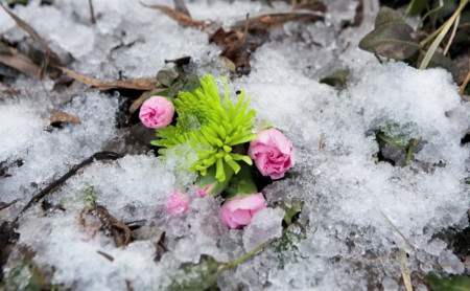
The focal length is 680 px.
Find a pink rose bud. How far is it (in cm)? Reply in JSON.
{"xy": [272, 153], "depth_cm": 51.2}
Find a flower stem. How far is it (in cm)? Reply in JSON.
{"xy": [245, 255], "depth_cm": 49.2}
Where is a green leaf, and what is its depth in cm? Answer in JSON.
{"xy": [391, 41], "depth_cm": 60.6}
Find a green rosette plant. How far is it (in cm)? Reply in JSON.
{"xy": [210, 128], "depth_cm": 50.4}
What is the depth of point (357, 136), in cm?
57.5
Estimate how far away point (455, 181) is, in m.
0.55
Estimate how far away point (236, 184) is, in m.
0.52
